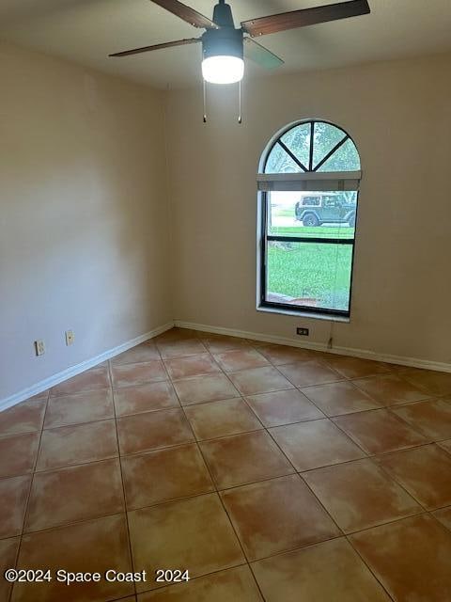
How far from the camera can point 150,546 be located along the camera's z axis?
177 centimetres

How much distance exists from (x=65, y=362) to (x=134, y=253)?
1241 mm

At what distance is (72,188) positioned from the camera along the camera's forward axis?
3.22m

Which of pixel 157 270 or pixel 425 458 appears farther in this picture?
pixel 157 270

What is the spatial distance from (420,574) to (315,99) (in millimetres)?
3330

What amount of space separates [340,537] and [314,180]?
2.73m

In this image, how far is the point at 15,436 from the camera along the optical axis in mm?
2576

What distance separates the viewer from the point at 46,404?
2.96 m

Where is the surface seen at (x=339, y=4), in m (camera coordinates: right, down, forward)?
(0.44, -1.13, 1.54)

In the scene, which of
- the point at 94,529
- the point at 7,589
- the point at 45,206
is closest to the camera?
the point at 7,589

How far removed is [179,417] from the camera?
9.13ft

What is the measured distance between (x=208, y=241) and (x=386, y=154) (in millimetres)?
1844

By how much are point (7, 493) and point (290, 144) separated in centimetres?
338

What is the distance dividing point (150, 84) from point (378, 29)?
2074mm

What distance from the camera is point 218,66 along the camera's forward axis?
6.19 ft

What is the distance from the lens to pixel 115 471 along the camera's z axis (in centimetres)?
224

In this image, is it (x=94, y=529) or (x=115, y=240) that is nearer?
(x=94, y=529)

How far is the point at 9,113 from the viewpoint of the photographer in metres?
2.71

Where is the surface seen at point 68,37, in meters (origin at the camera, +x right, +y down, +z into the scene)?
(-1.00, -1.68, 2.56)

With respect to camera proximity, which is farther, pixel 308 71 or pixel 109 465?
pixel 308 71

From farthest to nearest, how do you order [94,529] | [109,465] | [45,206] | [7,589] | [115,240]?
[115,240] → [45,206] → [109,465] → [94,529] → [7,589]

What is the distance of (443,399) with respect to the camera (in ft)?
9.79

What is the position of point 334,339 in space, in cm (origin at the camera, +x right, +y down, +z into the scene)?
(103, 36, 383)
